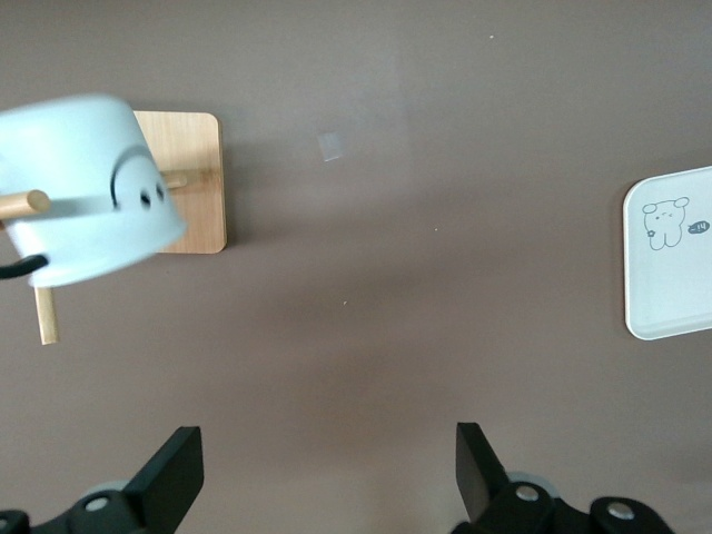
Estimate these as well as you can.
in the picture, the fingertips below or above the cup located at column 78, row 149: below
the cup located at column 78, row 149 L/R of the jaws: left
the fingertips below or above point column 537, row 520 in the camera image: above
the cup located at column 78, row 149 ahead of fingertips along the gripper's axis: 5.1 centimeters
